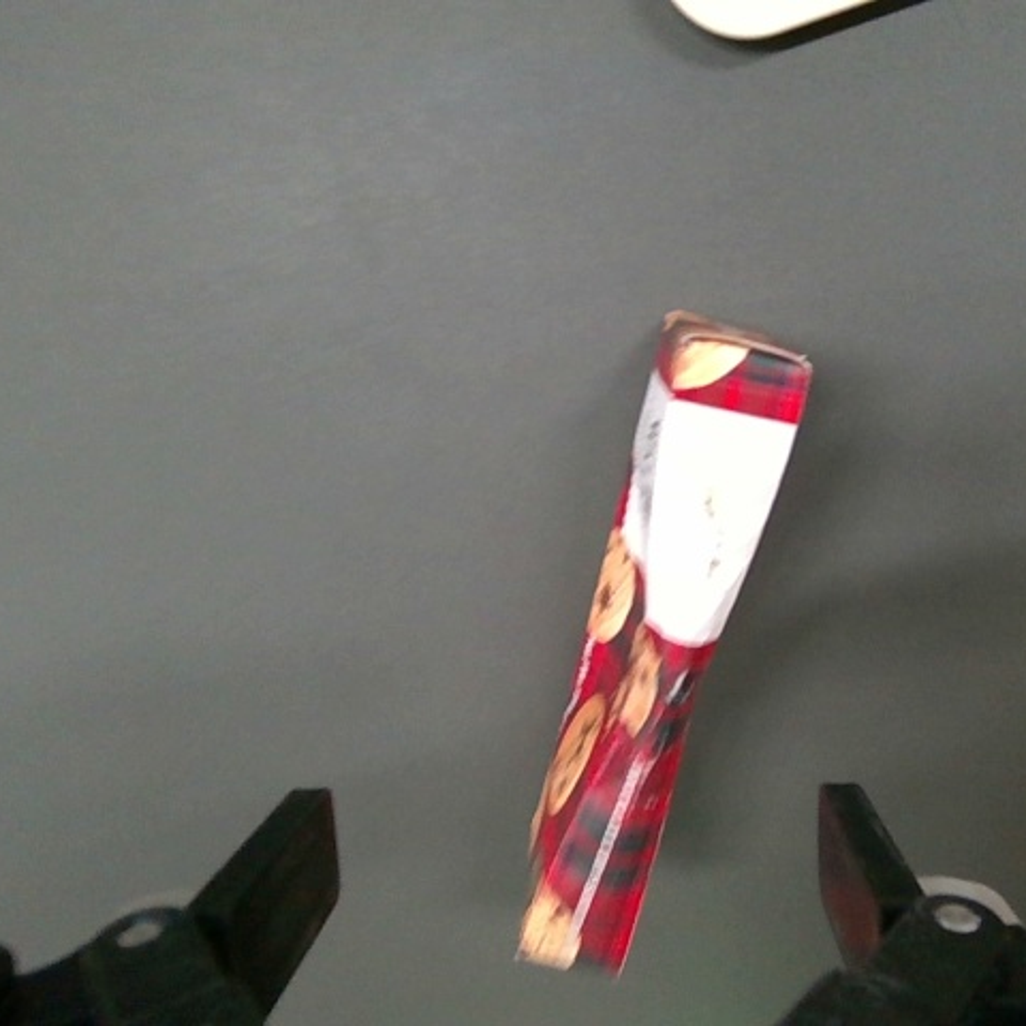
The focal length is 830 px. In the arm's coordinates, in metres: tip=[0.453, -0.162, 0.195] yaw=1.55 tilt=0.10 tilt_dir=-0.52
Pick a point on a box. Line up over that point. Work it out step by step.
Box: at (659, 640)
Spot straight below the gripper: (620, 545)
Offset right in the picture ≈ 0.016 m
Offset up in the picture ≈ -0.010 m
Picture right, in the arm's axes = (cos(yaw), sin(yaw)) = (cos(1.55), sin(1.55)) = (0.021, 1.000)
Picture up, in the arm's axes = (-sin(yaw), cos(yaw)) = (-1.000, 0.021)
Move = offset right * picture right + offset up * picture up = 0.016 * (0.021, 1.000) + (-0.010) * (-1.000, 0.021) = (0.010, 0.016) m
Target = tip + move = (0.453, -0.162) + (0.010, 0.016) = (0.463, -0.146) m
Length of the move = sqrt(0.010^2 + 0.016^2) = 0.019 m
Lined up already (within 0.02 m)? 0.019 < 0.02, so yes
